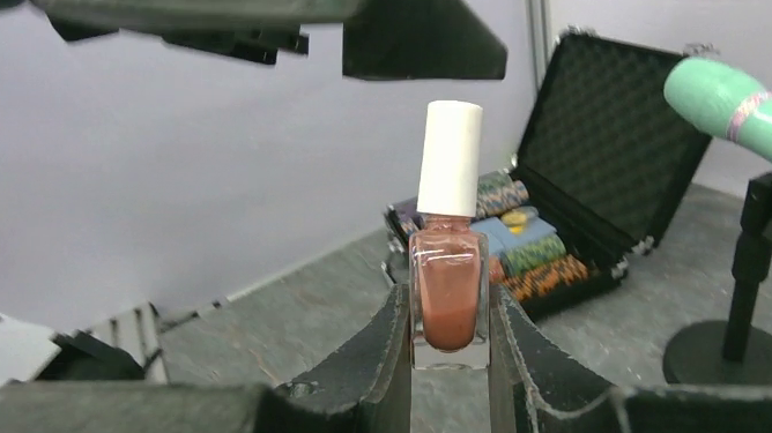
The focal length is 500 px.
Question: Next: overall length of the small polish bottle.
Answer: 68mm.

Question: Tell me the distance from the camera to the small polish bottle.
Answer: 122mm.

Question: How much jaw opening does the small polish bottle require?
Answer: 18mm.

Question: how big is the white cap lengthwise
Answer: 30mm.

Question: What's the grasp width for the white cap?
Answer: 14mm.

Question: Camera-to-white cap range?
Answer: 129mm.

